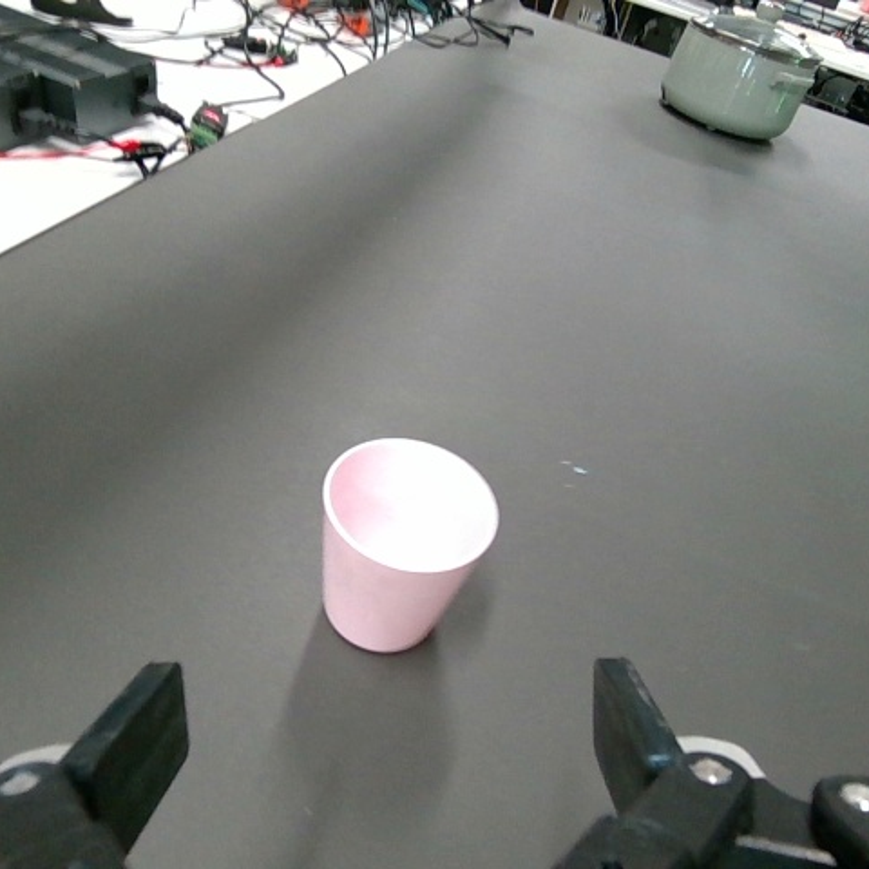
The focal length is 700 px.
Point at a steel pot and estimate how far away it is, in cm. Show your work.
Pixel: (739, 76)
Edge pixels: (678, 44), (799, 105)
Size in the image = sqrt((799 - 678)^2 + (105 - 44)^2) = 136 px
True size: about 23.3 cm
Distance from the camera = focal length * true size / size in the image = 700 * 23.3 / 136 = 119.9 cm
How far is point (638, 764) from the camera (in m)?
0.117
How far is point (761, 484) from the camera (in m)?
0.505
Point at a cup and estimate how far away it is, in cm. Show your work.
Pixel: (413, 515)
Edge pixels: (410, 440), (410, 647)
Size in the image = 647 - 440 = 207 px
True size: about 9.8 cm
Distance from the camera = focal length * true size / size in the image = 700 * 9.8 / 207 = 33.1 cm
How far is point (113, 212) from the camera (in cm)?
57.4
